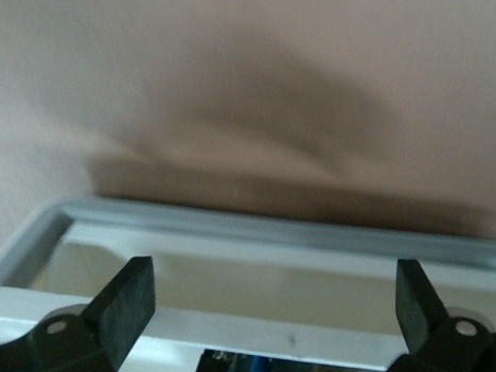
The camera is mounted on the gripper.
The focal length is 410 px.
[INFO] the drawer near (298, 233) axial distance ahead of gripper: 0.055 meters
